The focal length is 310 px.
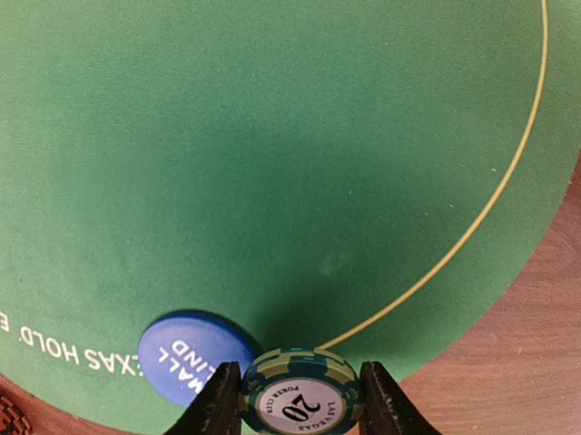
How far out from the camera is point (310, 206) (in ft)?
0.32

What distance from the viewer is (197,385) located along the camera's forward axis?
104mm

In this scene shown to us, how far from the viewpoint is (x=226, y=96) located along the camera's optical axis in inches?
3.58

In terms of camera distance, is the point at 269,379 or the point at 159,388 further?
the point at 159,388

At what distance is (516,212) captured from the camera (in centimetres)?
10.2

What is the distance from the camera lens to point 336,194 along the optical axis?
0.10 m

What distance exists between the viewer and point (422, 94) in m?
0.09

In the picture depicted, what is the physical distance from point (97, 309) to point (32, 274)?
3.8 cm

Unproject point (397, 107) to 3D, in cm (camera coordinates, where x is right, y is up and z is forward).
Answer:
(3.4, 3.6, 9.4)

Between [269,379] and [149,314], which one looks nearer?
[269,379]

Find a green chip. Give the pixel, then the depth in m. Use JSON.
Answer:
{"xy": [300, 396], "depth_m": 0.076}

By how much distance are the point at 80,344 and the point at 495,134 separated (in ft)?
0.63

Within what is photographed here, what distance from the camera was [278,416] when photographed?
7.7cm

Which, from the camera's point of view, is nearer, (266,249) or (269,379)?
(269,379)

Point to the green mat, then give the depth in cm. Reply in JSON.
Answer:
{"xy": [272, 163], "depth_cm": 9.6}

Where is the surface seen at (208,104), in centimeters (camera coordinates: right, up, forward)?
(-2.8, 3.5, 9.1)

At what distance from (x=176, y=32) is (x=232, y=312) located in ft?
0.33

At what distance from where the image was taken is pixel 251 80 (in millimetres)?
90

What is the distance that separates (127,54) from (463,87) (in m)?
0.12
